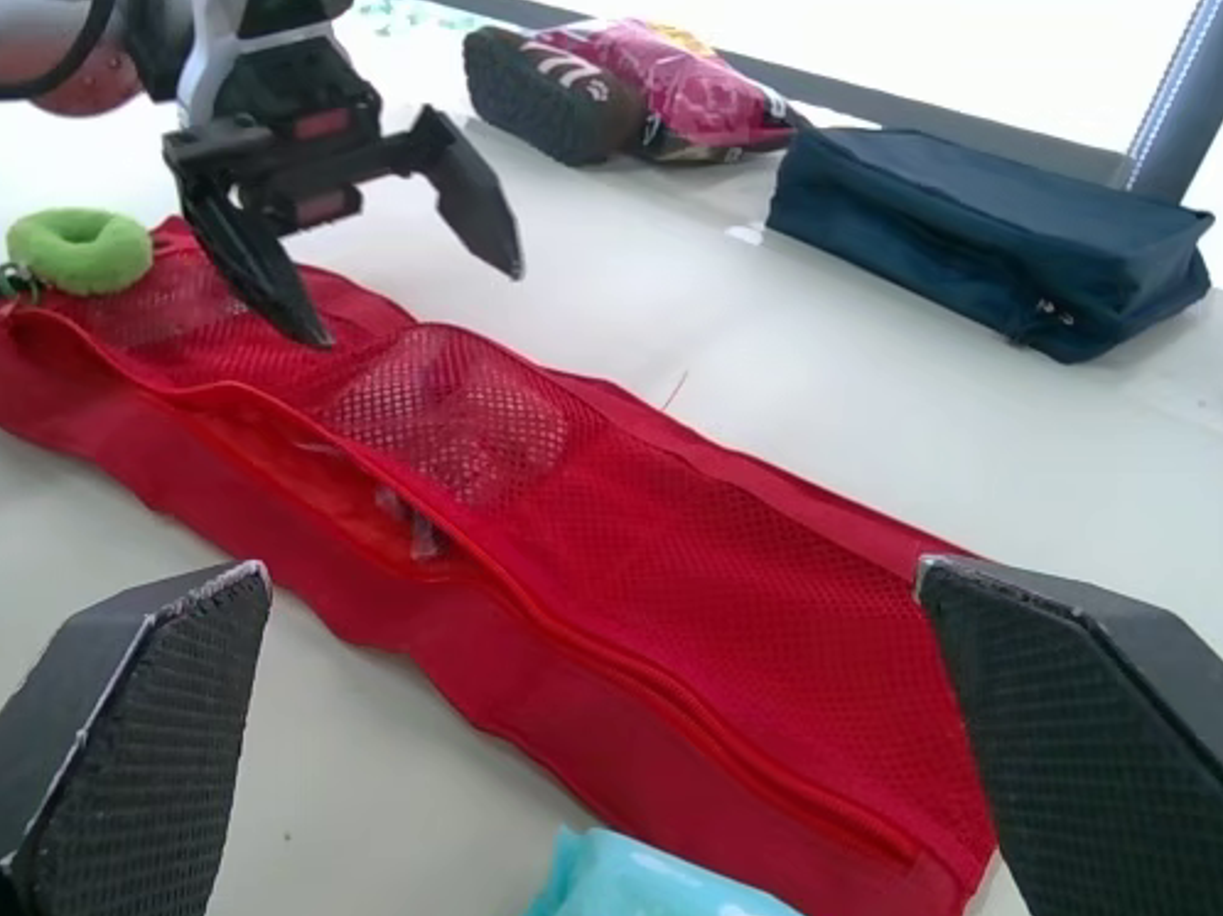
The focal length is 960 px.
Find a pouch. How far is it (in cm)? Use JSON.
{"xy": [1064, 263], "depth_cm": 50.1}
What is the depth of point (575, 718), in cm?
28.5
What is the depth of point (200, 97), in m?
0.338
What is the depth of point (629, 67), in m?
0.682
